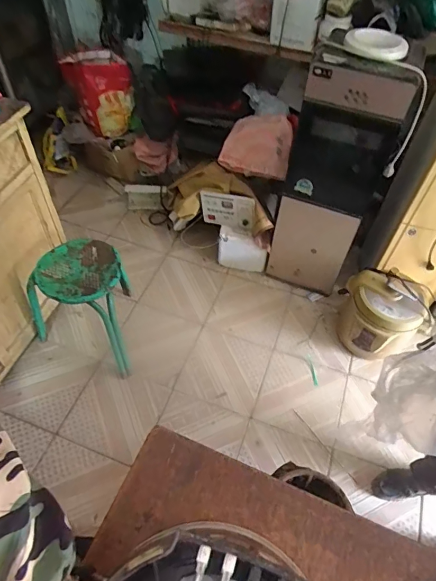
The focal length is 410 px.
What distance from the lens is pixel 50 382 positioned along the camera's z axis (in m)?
1.438

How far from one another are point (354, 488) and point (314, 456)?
15.4 cm

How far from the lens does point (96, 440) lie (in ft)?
4.482

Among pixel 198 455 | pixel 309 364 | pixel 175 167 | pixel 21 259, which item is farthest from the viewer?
pixel 175 167

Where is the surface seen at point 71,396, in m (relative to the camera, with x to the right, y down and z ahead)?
(-0.503, 0.365, 1.426)

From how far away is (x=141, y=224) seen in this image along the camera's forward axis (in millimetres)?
1788

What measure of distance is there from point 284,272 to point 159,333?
0.549 m

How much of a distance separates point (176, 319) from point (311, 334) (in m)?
0.521

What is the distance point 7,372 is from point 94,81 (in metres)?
1.036

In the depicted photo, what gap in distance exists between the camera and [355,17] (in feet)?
4.386

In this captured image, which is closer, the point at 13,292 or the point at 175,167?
the point at 13,292

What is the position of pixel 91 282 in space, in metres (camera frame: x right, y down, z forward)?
(-0.376, -0.023, 1.235)

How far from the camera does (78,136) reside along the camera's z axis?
166.2 cm

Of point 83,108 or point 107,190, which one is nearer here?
point 83,108

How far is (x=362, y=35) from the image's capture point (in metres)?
1.064

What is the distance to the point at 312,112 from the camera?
3.851ft

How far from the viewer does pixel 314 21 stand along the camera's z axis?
4.263 ft

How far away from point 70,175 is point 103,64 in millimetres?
566

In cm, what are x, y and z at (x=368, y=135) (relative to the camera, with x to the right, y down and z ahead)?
(42.8, -44.3, 118.3)

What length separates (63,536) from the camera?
14.68 inches

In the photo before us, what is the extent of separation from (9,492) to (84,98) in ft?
4.709

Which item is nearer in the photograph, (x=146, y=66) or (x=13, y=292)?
(x=13, y=292)

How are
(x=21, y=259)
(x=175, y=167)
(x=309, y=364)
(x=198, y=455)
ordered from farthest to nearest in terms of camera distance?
(x=175, y=167)
(x=309, y=364)
(x=21, y=259)
(x=198, y=455)
